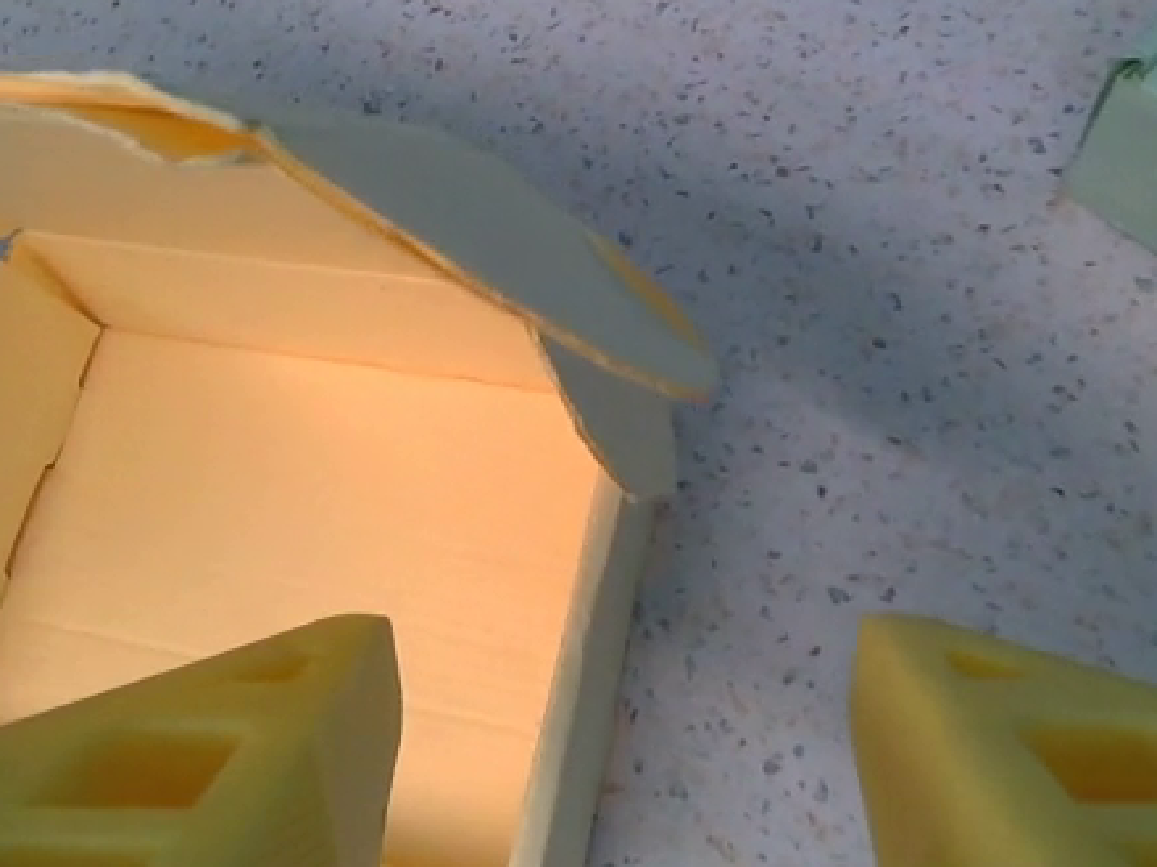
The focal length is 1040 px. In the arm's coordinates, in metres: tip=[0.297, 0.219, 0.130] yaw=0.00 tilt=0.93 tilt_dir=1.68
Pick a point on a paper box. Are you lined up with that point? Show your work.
Paper box: at (272, 378)
Spot straight below the gripper: (713, 732)
Offset right in the picture ≈ -0.101 m
Offset up in the picture ≈ 0.079 m
Picture right, in the arm's axes = (cos(yaw), sin(yaw)) = (cos(0.00), sin(0.00)) = (1.000, 0.000)
Picture up, in the arm's axes = (-sin(yaw), cos(yaw)) = (0.000, 1.000)
Move = offset right * picture right + offset up * picture up = -0.101 * (1.000, 0.000) + 0.079 * (0.000, 1.000) = (-0.101, 0.079) m
Goal = tip + move = (0.297, 0.219) + (-0.101, 0.079) = (0.196, 0.298) m
Length of the move = sqrt((-0.101)^2 + 0.079^2) = 0.128 m
Lined up (within 0.02 m)? 0.128 >= 0.02, so no
